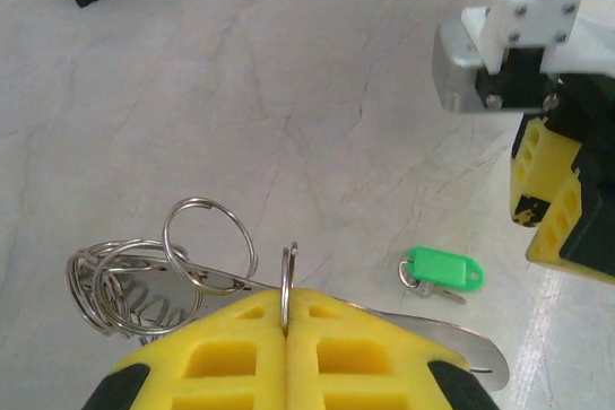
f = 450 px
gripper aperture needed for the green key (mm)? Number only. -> 20
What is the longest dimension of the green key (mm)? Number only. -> 47
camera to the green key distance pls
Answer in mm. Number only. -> 272
